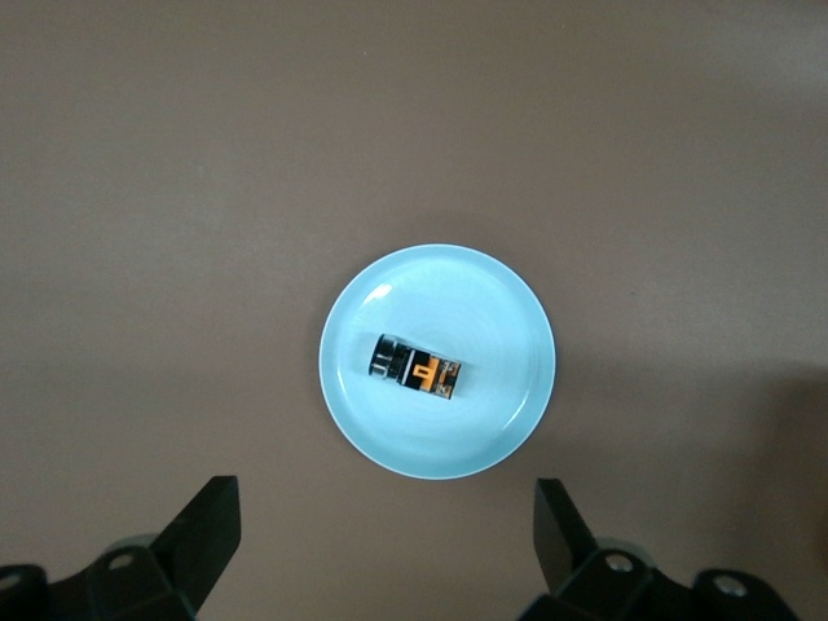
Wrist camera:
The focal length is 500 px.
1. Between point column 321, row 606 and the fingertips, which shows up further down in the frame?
Point column 321, row 606.
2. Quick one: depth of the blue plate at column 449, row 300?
About 16.0 inches.
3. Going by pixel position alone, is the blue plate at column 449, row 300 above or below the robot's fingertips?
Above.
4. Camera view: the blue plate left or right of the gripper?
Right.
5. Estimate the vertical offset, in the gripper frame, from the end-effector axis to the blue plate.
Up by 2.1 inches.
